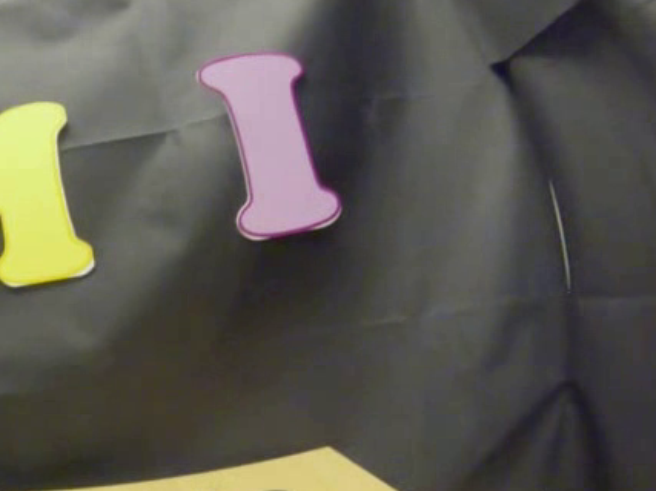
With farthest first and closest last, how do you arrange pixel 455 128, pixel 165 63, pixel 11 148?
pixel 455 128
pixel 165 63
pixel 11 148

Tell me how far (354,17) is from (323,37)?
0.302 ft

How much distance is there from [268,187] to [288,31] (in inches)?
12.46

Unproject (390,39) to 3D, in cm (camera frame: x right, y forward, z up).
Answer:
(15.5, 81.0, 39.8)

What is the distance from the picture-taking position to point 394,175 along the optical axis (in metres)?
0.77

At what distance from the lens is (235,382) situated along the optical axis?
2.254 ft

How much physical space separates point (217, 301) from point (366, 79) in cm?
47.5

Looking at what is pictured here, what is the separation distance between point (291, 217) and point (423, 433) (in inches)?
16.92

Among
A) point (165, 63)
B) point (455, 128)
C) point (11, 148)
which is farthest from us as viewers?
point (455, 128)

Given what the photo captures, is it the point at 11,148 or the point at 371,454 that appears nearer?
the point at 11,148

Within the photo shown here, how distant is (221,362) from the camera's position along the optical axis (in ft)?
2.23

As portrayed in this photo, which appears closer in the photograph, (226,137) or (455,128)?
(226,137)

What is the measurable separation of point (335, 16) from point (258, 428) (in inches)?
30.33

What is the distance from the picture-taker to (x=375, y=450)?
0.73 meters

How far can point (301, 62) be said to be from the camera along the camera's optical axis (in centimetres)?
75.4

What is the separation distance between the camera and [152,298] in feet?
2.11

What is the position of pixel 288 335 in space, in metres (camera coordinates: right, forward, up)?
(-0.055, 0.709, -0.145)

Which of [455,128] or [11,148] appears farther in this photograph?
[455,128]

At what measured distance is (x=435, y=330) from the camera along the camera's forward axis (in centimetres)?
75.7

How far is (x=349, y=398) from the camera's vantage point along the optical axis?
735 mm

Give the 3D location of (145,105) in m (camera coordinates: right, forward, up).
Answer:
(-0.260, 0.695, 0.250)

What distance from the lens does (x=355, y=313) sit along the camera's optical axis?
0.74 metres

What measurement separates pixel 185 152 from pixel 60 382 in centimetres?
42.3
